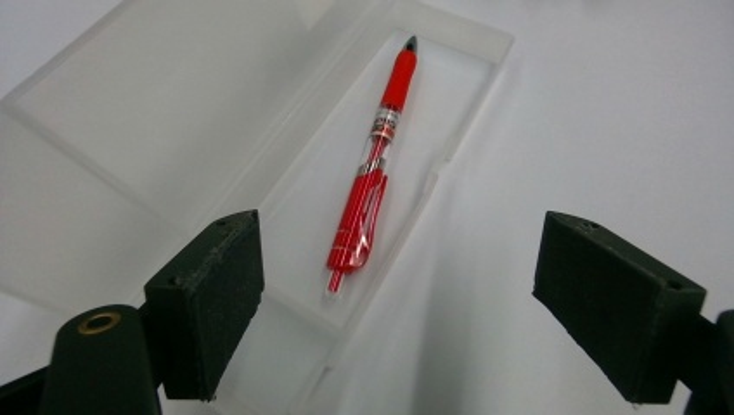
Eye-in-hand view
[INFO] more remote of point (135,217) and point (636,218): point (636,218)
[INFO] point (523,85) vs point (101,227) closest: point (101,227)
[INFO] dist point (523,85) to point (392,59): 75 millimeters
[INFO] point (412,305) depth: 158 millimeters
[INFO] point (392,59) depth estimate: 216 millimeters
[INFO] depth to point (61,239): 120 millimeters
